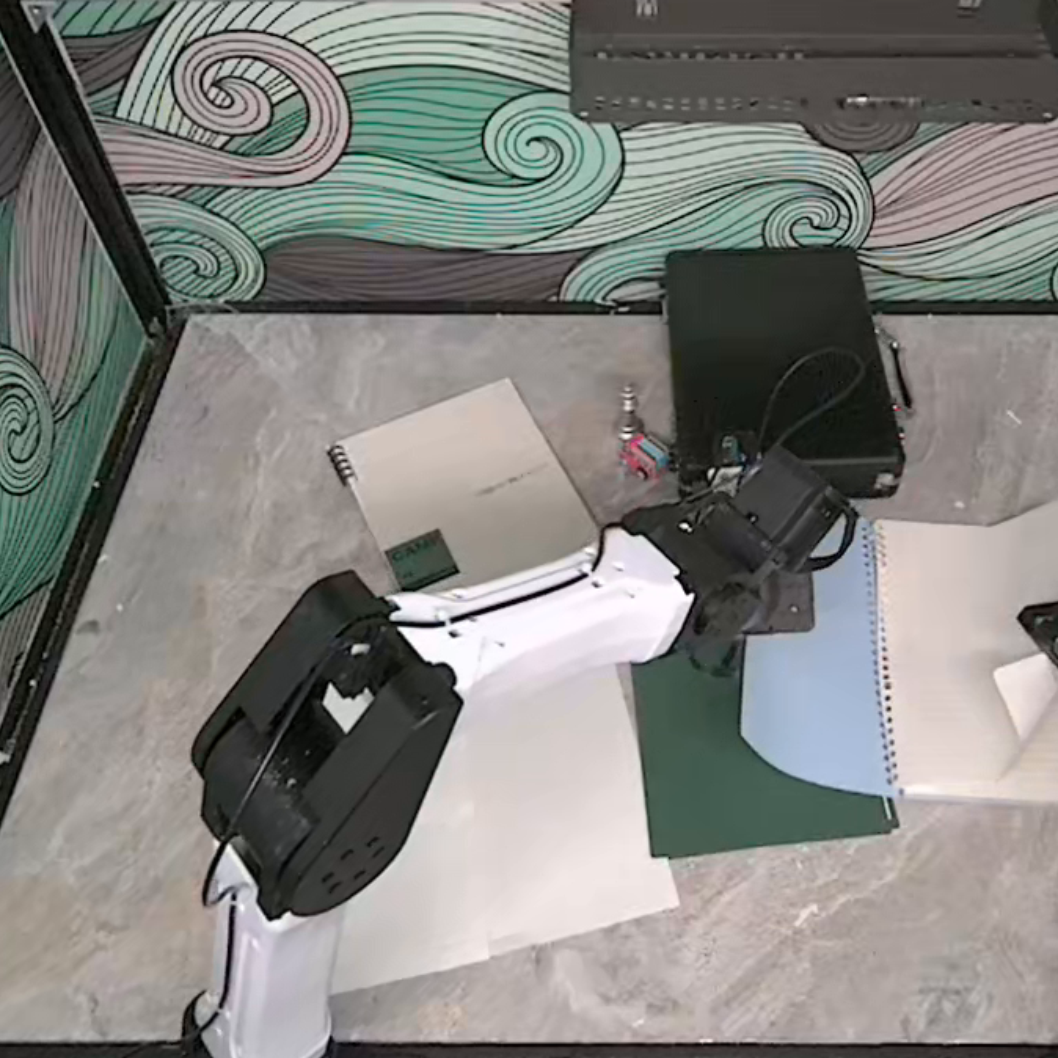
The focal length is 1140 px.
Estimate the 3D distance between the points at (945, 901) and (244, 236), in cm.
93.3
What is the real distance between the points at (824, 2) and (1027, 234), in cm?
39.3
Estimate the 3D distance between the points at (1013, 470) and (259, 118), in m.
0.80
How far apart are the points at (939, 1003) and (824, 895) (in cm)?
10.3
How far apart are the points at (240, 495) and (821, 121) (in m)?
0.67
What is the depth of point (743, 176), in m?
1.15
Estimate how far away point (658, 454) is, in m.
1.07
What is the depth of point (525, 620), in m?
0.56
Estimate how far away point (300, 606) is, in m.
0.52
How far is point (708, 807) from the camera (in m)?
0.89
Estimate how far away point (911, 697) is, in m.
0.94
